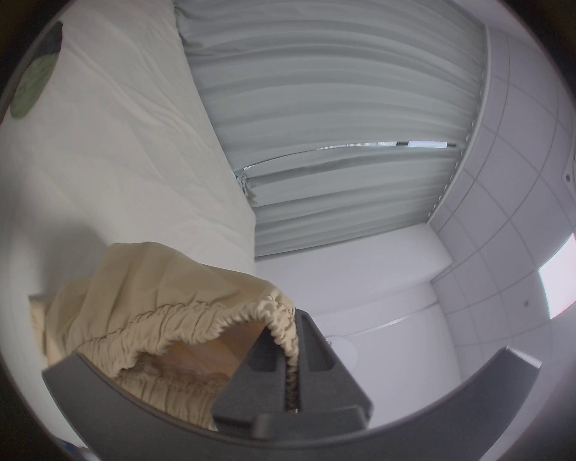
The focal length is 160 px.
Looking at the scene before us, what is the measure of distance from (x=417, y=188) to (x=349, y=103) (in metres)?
1.32

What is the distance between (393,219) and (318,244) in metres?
1.09

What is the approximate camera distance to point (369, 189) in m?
1.45

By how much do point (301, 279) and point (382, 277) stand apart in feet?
3.51

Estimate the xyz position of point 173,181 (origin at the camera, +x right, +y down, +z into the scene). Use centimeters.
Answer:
(-42.2, -18.4, 48.4)

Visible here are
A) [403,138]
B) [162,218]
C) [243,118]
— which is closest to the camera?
[162,218]

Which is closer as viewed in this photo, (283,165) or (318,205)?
(283,165)

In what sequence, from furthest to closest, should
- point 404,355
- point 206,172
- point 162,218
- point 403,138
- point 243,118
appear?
point 404,355
point 403,138
point 243,118
point 206,172
point 162,218

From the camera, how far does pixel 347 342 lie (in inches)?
74.31

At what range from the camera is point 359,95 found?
798 mm

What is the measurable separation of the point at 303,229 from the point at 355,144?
41.00 inches

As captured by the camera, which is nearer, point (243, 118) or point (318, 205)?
point (243, 118)

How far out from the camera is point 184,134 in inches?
22.11

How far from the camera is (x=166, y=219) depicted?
1.407 ft

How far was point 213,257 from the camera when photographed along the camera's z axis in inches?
26.55

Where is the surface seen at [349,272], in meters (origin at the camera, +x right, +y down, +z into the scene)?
(0.815, 0.554, 1.936)

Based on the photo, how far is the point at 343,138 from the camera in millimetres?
1060

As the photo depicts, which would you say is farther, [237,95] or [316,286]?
[316,286]

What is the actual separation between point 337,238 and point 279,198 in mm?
1016

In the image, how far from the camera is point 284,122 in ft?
3.08

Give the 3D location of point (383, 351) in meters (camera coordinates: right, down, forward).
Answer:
(1.403, 1.777, 1.687)

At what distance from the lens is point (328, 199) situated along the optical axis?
1.53 metres

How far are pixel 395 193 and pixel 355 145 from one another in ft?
2.66
